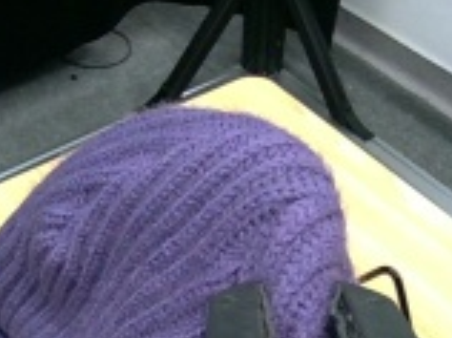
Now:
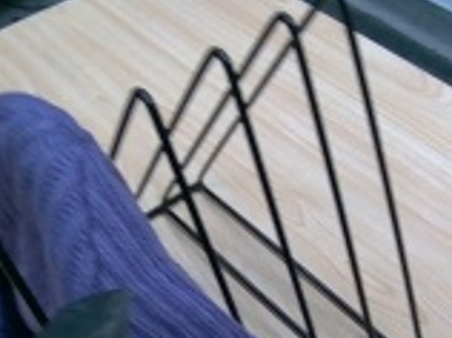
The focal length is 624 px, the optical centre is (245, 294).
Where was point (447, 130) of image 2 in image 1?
out of view
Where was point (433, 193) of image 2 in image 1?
out of view
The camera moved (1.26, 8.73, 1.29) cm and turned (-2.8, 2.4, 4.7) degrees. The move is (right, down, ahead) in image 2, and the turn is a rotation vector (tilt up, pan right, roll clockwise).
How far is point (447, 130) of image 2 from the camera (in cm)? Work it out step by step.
Match in image 1: out of view, so can't triangulate
Depth by eye ≈ 44.9 cm
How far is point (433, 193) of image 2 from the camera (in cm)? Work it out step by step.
Match in image 1: out of view, so can't triangulate
Depth by eye ≈ 41.5 cm
